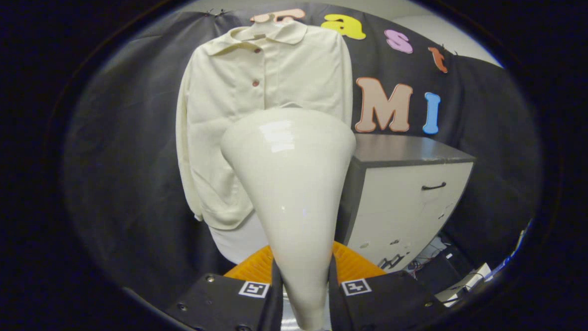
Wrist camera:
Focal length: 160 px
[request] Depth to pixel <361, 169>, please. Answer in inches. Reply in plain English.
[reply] Pixel <361, 169> is at a depth of 12.4 inches.
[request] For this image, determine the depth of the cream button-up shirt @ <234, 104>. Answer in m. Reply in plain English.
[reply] Looking through the camera, the cream button-up shirt @ <234, 104> is about 0.301 metres away.
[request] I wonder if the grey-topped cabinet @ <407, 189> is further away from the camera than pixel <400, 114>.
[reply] Nope
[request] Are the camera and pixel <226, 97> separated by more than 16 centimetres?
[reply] Yep
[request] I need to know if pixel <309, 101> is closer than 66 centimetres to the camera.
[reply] Yep
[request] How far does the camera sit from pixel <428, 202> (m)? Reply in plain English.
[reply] Measured from the camera, pixel <428, 202> is 0.370 metres away.
